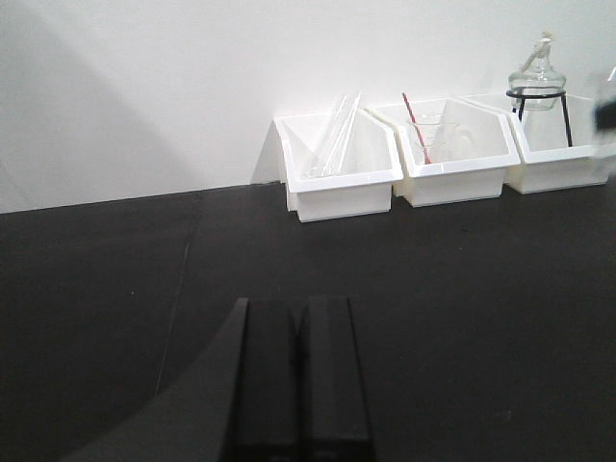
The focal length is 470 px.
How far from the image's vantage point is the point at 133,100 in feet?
2.509

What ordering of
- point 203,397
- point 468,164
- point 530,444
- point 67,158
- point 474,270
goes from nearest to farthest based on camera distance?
1. point 203,397
2. point 530,444
3. point 474,270
4. point 468,164
5. point 67,158

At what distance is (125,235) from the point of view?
65.9 cm

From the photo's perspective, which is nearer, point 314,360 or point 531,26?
point 314,360

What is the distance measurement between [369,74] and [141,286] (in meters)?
0.508

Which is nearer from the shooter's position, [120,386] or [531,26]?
[120,386]

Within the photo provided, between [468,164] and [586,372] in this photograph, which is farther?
[468,164]

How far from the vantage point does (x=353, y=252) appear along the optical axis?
0.555 meters

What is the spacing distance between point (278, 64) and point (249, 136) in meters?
0.128

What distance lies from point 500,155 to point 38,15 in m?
0.696

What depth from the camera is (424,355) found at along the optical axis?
0.379 m

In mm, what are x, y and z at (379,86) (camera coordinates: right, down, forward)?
(138, -209, 809)

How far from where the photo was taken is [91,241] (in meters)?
0.650

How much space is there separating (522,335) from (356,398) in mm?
364

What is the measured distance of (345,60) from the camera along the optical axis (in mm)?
785

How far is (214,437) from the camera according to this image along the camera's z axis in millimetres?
67

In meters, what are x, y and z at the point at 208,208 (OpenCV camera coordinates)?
(-0.139, -0.001, 0.732)

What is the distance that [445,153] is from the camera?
31.93 inches

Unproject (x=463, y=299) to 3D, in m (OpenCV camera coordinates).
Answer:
(0.155, 0.085, 0.447)

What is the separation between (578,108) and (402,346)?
1.788 feet

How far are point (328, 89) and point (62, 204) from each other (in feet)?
1.603

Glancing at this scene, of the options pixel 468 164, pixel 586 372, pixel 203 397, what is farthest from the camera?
pixel 468 164

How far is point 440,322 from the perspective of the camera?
0.418m
